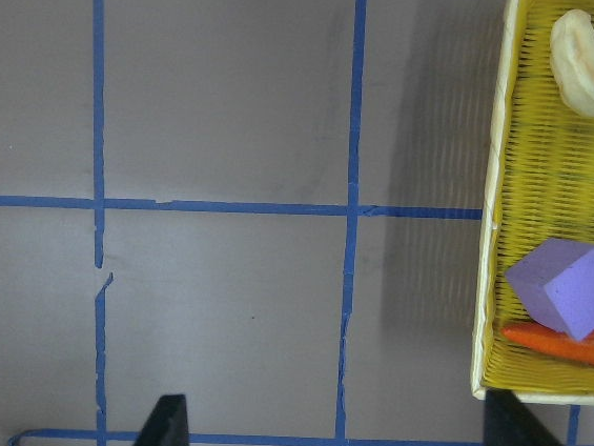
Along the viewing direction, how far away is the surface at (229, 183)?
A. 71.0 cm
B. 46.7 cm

B

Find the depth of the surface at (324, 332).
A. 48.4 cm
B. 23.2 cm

A

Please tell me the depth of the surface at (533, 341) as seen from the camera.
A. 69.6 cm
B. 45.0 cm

B

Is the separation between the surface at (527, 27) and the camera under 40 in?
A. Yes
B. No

A

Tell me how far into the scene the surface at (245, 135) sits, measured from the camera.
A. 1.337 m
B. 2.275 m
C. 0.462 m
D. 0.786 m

C

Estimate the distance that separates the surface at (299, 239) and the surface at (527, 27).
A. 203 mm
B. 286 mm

B

